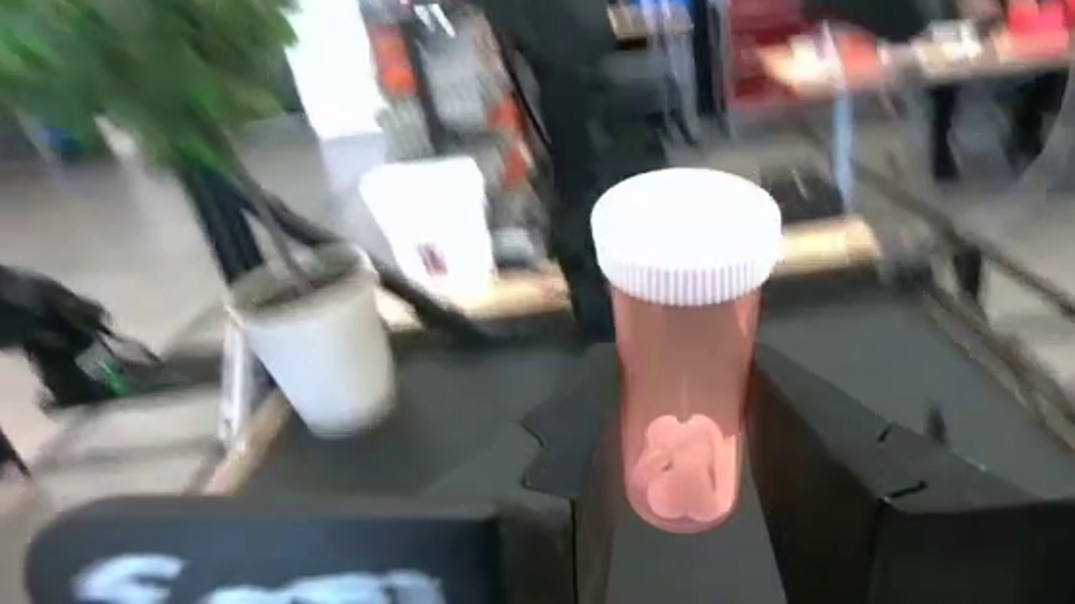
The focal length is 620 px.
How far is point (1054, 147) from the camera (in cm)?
298.9
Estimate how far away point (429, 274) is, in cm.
246.6
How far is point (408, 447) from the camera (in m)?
0.562
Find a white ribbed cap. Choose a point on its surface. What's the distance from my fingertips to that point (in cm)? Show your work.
Where the fingertips would meet: at (677, 367), depth ~ 10.9 cm
White ribbed cap: at (685, 222), depth ~ 8.5 cm
Forward = object depth - fingertip depth = 8.5 - 10.9 = -2.4 cm
Right of the fingertips ~ -0.1 cm
Down from the fingertips ~ -2.4 cm
Total distance = sqrt(forward**2 + right**2 + down**2) = sqrt((-2.4)**2 + (-0.1)**2 + (-2.4)**2) = 3.4 cm
